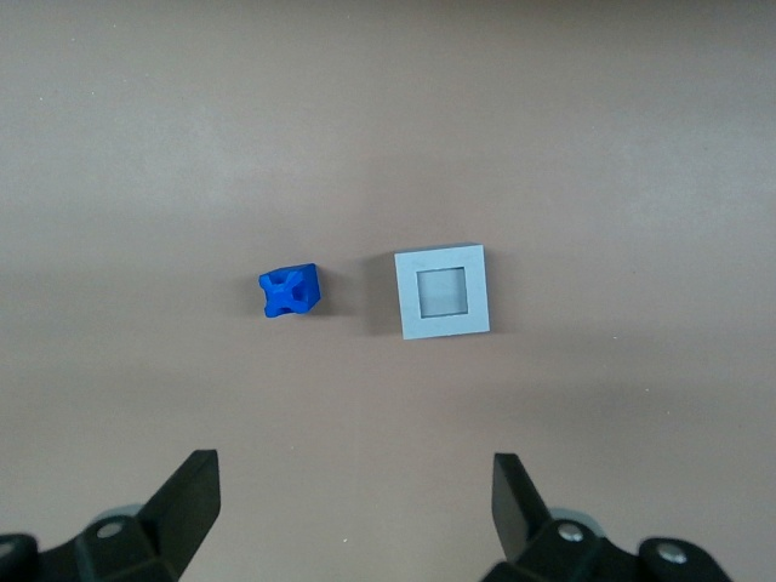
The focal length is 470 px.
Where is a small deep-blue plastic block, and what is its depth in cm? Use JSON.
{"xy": [292, 290], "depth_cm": 48.8}
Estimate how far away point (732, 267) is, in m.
0.553
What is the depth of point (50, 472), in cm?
59.2
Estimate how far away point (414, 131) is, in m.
0.533
